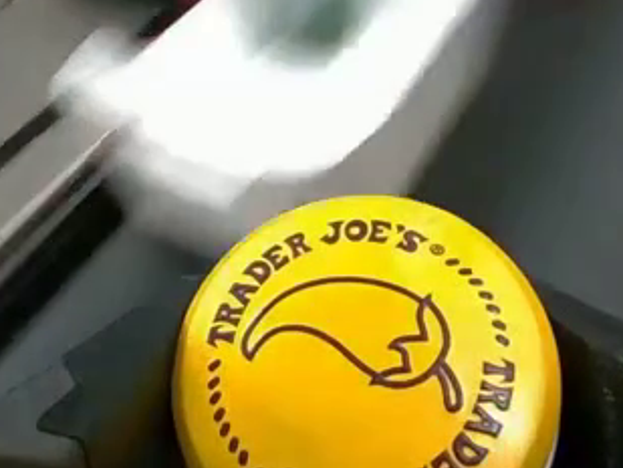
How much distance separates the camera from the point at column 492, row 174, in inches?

12.6

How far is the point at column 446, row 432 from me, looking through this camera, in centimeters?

7.4

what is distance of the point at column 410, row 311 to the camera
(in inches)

3.2

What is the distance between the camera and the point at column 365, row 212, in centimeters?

9.0

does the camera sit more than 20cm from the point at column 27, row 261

Yes.

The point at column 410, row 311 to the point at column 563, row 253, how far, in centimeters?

22.8

